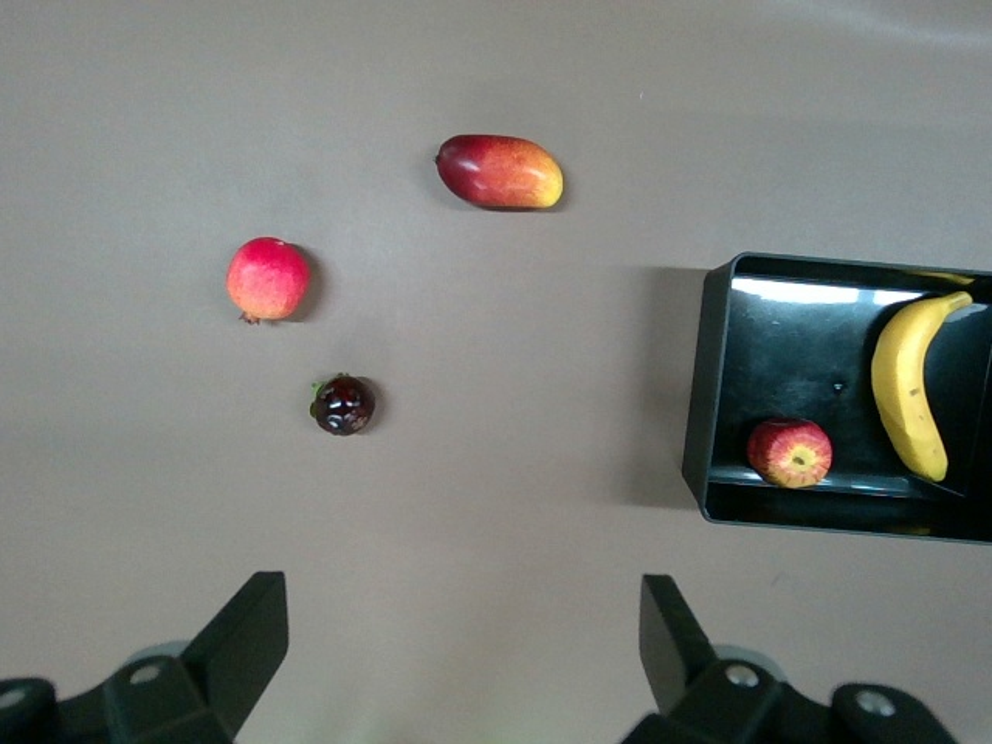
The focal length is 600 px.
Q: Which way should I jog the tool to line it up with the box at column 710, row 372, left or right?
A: right
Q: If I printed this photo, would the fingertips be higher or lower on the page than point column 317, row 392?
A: lower
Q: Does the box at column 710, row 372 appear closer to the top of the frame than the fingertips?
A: yes
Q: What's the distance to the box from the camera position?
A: about 556 millimeters
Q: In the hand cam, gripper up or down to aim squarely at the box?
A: up
